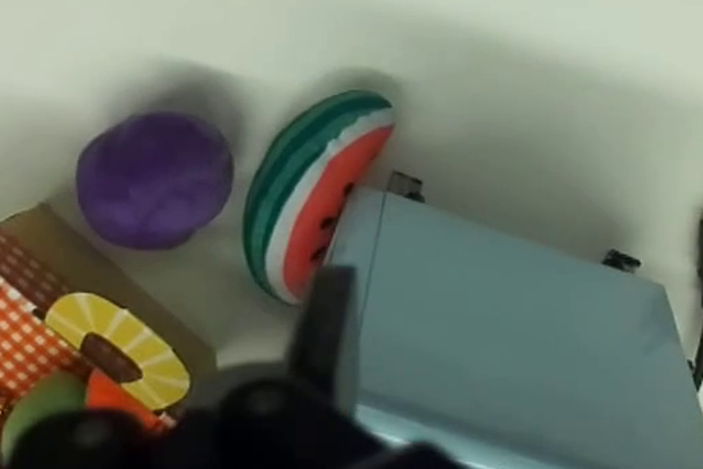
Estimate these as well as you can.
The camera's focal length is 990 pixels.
how long is the watermelon slice
I need it in millimetres. Tell me briefly. 119 millimetres, roughly.
Looking at this photo, what's the depth of the watermelon slice in millimetres? Tell me briefly. Around 514 millimetres.
How much is the width of the purple toy in millimetres? Tell me briefly. 80 millimetres
What's the as-the-crow-flies distance from the toaster oven at pixel x=519, y=332 to the purple toy at pixel x=153, y=179 in millimetres? Tell me briefly. Looks like 198 millimetres.
Tell me the width of the watermelon slice in the real world. I need it in millimetres. Tell me briefly. 47 millimetres, roughly.
